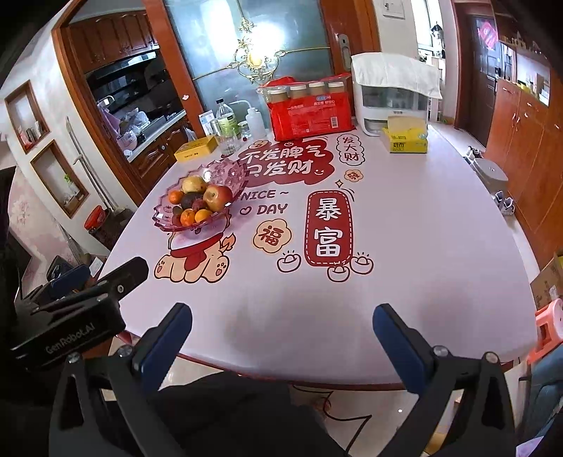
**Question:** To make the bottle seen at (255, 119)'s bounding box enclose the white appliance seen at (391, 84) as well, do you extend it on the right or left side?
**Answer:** right

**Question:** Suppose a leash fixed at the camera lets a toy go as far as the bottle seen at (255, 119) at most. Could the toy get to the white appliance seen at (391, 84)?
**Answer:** yes

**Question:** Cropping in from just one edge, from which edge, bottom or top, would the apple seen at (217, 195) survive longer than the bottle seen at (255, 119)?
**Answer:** top

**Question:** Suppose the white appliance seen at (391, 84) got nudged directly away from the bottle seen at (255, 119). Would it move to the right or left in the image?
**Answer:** right

